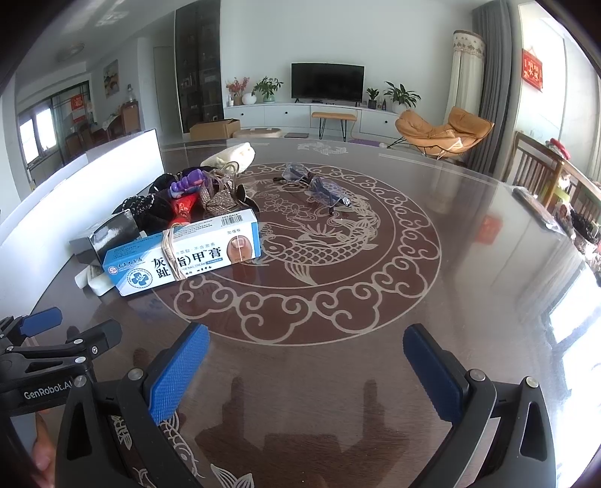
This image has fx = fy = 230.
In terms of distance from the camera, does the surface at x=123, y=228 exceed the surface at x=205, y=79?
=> Nope
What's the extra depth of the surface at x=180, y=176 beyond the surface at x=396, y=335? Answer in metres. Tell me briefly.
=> Approximately 0.141 m.
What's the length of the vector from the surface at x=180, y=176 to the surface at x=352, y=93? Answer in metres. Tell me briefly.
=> 2.765 m or so.
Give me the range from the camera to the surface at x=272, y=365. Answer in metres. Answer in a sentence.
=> The surface at x=272, y=365 sits about 0.135 m away.
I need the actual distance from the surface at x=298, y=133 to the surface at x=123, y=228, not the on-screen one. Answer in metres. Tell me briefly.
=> roughly 2.812 m
